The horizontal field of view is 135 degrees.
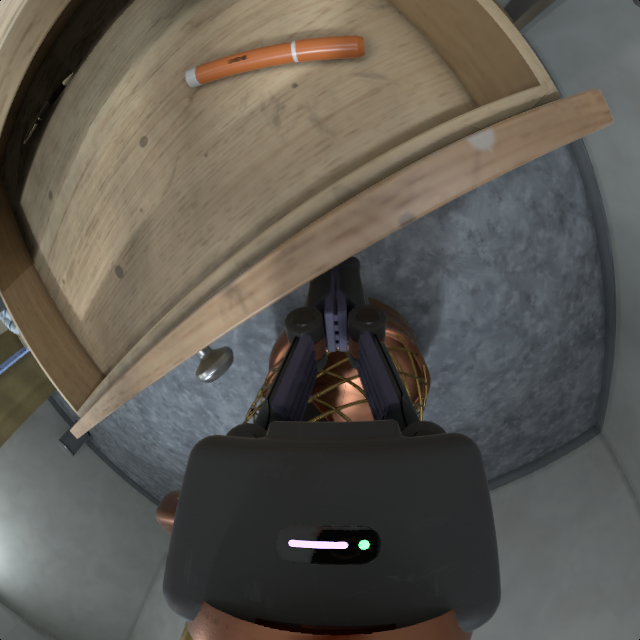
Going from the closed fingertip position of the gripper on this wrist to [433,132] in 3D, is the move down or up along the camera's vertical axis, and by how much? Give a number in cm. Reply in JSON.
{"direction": "up", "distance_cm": 5.7}

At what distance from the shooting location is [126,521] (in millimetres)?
2035

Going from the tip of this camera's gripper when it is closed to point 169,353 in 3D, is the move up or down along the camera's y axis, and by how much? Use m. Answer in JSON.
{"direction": "down", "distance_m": 0.031}

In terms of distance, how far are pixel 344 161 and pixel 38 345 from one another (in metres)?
0.414

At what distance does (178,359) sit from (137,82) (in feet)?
0.787

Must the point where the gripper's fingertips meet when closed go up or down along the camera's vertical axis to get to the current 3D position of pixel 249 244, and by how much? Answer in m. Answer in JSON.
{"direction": "up", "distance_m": 0.018}

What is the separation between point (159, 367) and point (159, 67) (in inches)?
9.30

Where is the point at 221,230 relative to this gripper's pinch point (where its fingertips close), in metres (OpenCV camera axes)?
(-0.082, -0.052, 0.051)

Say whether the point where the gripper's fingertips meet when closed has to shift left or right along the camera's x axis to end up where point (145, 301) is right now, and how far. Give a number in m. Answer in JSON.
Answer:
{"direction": "left", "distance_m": 0.179}

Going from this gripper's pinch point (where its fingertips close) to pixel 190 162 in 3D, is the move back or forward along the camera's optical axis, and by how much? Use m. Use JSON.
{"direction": "forward", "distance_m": 0.029}

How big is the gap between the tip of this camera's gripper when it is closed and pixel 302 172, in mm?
88

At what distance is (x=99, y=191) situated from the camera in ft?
0.594

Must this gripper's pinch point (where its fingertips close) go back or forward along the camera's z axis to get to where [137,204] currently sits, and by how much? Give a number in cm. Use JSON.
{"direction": "forward", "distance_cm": 4.9}

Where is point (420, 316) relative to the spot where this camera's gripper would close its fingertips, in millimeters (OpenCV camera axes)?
(357, 2, 808)

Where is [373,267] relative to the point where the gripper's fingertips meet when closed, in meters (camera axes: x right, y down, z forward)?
(0.171, -0.162, 0.756)

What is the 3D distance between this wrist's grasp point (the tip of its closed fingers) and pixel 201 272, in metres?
0.128

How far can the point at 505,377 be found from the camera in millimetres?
1003

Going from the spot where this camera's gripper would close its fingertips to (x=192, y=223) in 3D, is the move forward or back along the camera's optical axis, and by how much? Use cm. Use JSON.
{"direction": "forward", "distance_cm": 5.1}

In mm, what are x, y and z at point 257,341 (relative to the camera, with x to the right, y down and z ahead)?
(-258, 89, 1101)

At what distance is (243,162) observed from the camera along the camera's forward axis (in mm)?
162
